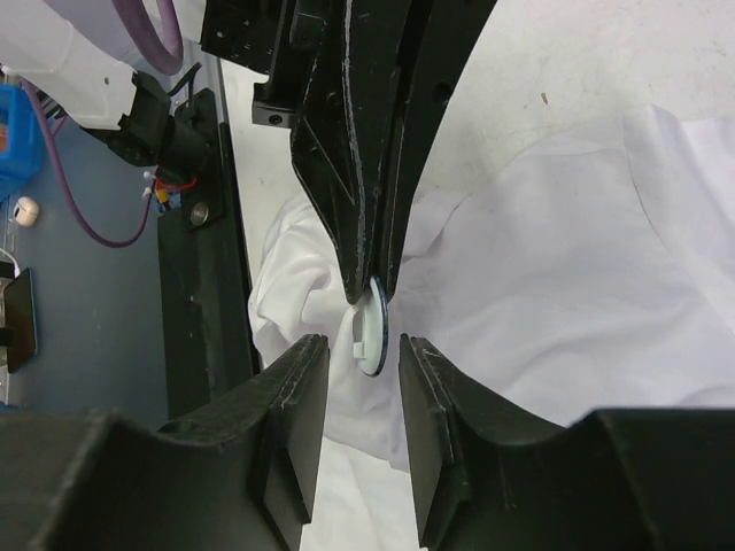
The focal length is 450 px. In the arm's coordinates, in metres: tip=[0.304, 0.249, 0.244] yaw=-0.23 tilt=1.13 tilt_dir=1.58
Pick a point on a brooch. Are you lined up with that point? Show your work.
Brooch: at (371, 327)
Where the gripper would land, going straight down: (381, 334)
Error right in the picture ≈ -0.005 m
Error up in the picture ≈ 0.003 m
Picture right, in the arm's axes = (cos(yaw), sin(yaw)) = (cos(-0.23), sin(-0.23)) = (0.974, -0.228)
Picture up, in the arm's axes = (-sin(yaw), cos(yaw)) = (0.228, 0.974)
Move = error right × picture right + error up × picture up = -0.005 × (0.974, -0.228) + 0.003 × (0.228, 0.974) = (-0.004, 0.004) m
Target = tip + move = (0.304, 0.249) + (-0.004, 0.004) = (0.300, 0.253) m
Distance to move = √((-0.004)² + 0.004²) = 0.006 m
Lined up (within 0.02 m)? 0.006 < 0.02, so yes
